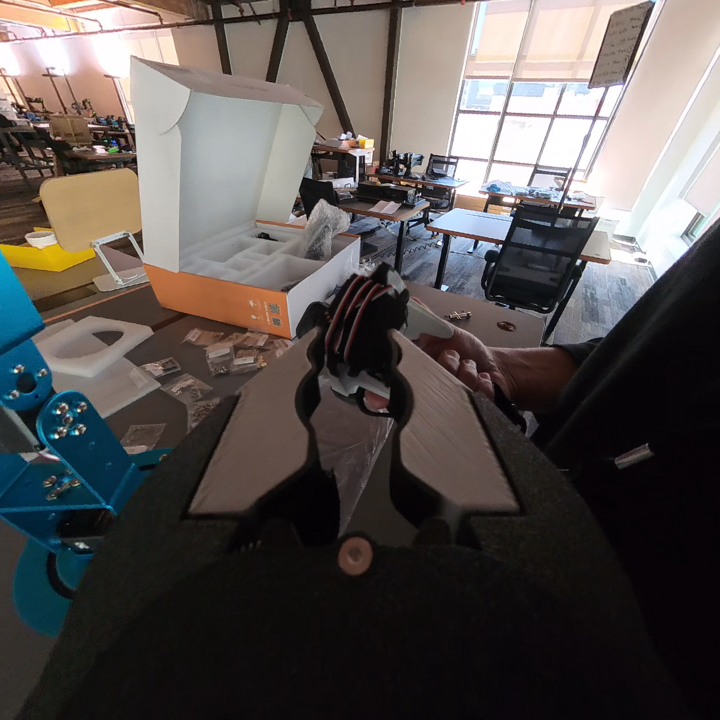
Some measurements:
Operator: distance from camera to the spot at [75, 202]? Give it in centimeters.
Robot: 97.0 centimeters
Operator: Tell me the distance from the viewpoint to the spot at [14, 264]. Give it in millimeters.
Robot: 1255 millimeters
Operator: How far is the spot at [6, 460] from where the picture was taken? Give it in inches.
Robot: 6.1 inches
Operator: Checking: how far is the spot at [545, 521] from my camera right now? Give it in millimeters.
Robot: 61 millimeters
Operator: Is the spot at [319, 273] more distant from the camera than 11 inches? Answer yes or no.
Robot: yes
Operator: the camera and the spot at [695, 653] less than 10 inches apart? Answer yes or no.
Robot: yes
